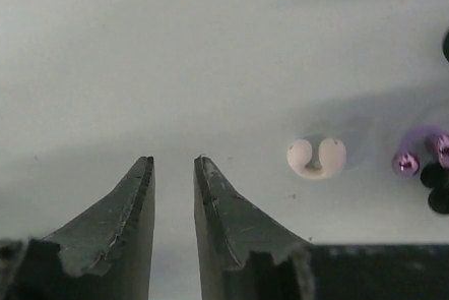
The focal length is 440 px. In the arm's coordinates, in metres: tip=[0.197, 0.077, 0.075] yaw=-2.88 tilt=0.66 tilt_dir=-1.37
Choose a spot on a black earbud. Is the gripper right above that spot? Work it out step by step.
Black earbud: at (442, 179)
Spot straight below the gripper: (168, 118)
Gap right in the image ~ 0.135 m
Gap up in the image ~ -0.029 m
Image right, in the arm's axes = (cos(yaw), sin(yaw)) = (cos(-2.88), sin(-2.88)) = (-0.966, -0.259)
Image up, in the arm's axes = (-sin(yaw), cos(yaw)) = (0.259, -0.966)
Move = gap right * image right + gap up * image up = 0.135 * (-0.966, -0.259) + (-0.029) * (0.259, -0.966) = (-0.138, -0.007) m
New position = tip + move = (0.197, 0.077) + (-0.138, -0.007) = (0.059, 0.070) m
Length of the move = sqrt((-0.138)**2 + (-0.007)**2) = 0.138 m
Lined up (within 0.02 m)? 0.138 >= 0.02, so no
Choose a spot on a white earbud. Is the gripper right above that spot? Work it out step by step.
White earbud: at (331, 148)
Spot straight below the gripper: (168, 118)
Gap right in the image ~ 0.080 m
Gap up in the image ~ -0.013 m
Image right, in the arm's axes = (cos(yaw), sin(yaw)) = (cos(-2.88), sin(-2.88)) = (-0.966, -0.259)
Image up, in the arm's axes = (-sin(yaw), cos(yaw)) = (0.259, -0.966)
Move = gap right * image right + gap up * image up = 0.080 * (-0.966, -0.259) + (-0.013) * (0.259, -0.966) = (-0.081, -0.008) m
New position = tip + move = (0.197, 0.077) + (-0.081, -0.008) = (0.116, 0.069) m
Length of the move = sqrt((-0.081)**2 + (-0.008)**2) = 0.081 m
Lined up (within 0.02 m)? 0.081 >= 0.02, so no
